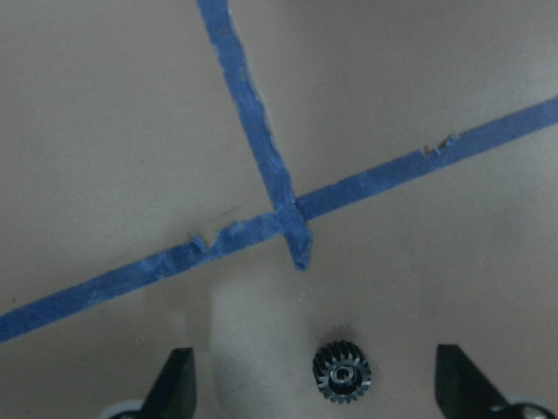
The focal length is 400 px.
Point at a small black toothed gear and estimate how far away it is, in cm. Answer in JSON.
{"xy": [342, 368], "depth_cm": 16.2}
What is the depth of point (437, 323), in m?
0.169
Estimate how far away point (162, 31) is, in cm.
13.5
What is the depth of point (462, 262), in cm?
16.5
